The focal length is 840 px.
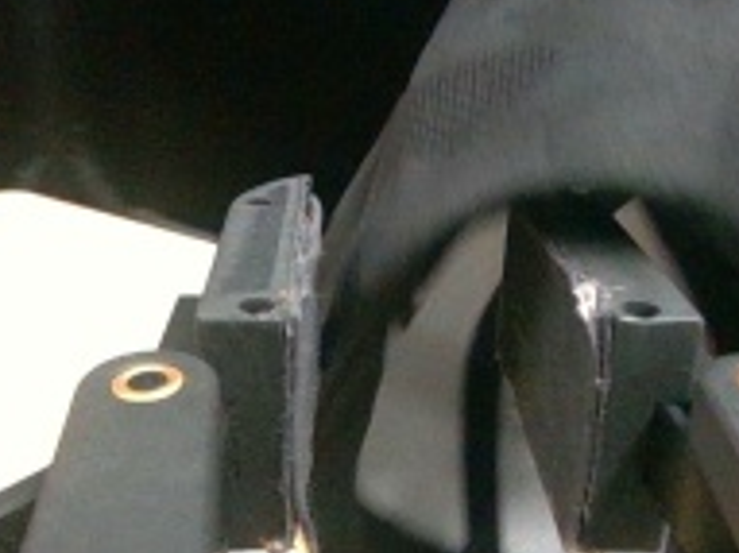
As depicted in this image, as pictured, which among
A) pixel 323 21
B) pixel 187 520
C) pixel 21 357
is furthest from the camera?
pixel 323 21

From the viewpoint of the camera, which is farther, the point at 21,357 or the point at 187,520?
the point at 21,357

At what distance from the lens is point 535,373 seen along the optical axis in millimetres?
94

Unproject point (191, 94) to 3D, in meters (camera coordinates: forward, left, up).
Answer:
(1.418, 0.307, 0.314)

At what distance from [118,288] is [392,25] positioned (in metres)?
0.78

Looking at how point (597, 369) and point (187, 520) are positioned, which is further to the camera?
point (597, 369)

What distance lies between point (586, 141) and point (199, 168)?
1.44m

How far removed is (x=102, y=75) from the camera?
1.46 meters

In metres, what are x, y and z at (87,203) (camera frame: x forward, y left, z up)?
(1.583, 0.543, 0.142)

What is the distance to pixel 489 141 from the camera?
9.5 centimetres

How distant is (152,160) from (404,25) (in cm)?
55.3

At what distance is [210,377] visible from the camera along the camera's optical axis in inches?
2.85

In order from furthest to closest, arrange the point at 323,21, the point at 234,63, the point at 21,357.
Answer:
the point at 234,63 → the point at 323,21 → the point at 21,357

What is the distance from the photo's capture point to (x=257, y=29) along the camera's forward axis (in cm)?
131.7

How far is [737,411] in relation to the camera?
0.07 meters

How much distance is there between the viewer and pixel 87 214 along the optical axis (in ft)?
2.22

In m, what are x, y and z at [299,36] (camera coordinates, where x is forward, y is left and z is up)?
(1.294, 0.110, 0.377)

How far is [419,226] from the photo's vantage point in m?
0.10

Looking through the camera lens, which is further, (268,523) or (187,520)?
(268,523)

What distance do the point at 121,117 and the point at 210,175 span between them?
0.653ft

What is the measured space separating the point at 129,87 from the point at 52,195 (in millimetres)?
289

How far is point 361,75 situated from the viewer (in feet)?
4.21
